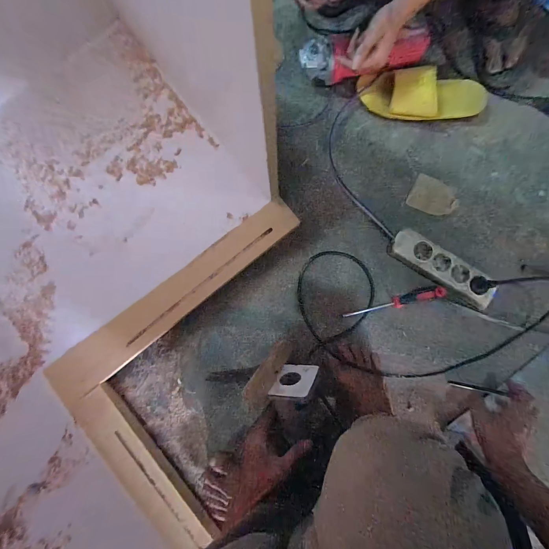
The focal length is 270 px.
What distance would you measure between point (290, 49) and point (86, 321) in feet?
2.38

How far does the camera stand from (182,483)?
1.745 ft

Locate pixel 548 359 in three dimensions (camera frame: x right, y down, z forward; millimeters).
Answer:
(565, 176, 562)

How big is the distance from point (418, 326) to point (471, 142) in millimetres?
424

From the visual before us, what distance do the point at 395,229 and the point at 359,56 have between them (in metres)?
0.32

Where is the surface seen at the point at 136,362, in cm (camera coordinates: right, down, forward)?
(-27.9, 17.7, 55.1)

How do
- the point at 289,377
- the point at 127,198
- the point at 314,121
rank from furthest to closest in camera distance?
the point at 314,121 → the point at 127,198 → the point at 289,377

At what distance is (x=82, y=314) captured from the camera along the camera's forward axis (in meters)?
0.53

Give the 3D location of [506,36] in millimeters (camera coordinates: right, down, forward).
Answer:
(491, -503, 577)

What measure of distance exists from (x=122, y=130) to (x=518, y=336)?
2.994 ft

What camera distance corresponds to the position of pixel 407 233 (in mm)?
531

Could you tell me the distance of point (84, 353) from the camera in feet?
1.68

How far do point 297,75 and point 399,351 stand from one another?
2.085 ft

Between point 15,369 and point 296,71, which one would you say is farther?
point 296,71

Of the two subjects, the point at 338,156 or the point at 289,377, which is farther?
the point at 338,156

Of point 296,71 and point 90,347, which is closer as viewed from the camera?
point 90,347

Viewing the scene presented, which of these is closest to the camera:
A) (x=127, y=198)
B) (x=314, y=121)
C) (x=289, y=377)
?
(x=289, y=377)

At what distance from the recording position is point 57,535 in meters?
0.50

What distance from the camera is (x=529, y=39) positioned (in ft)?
1.90

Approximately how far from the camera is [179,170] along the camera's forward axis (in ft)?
1.80

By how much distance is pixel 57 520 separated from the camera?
1.641ft

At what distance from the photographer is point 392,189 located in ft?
1.90

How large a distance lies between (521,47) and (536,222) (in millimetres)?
377
